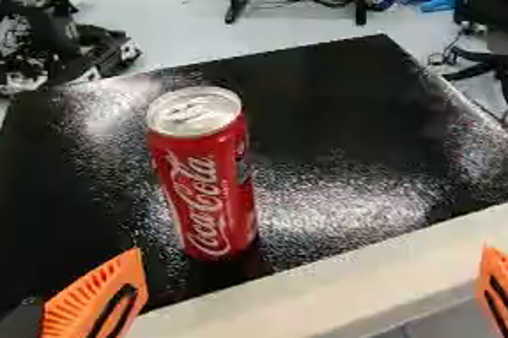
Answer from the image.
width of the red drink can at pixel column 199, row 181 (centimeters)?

Measured across, the red drink can at pixel column 199, row 181 comes to 5.3 centimeters.

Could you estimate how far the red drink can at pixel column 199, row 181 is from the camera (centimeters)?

The distance from the camera to the red drink can at pixel column 199, row 181 is 24.2 centimeters.

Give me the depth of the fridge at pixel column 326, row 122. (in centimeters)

The distance between the lens and the fridge at pixel column 326, row 122 is 41.8 centimeters.

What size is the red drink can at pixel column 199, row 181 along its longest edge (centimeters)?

A ruler laid along the red drink can at pixel column 199, row 181 would read about 11.4 centimeters.

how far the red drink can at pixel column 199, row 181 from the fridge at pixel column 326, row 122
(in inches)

The red drink can at pixel column 199, row 181 and the fridge at pixel column 326, row 122 sit about 7.9 inches from each other.

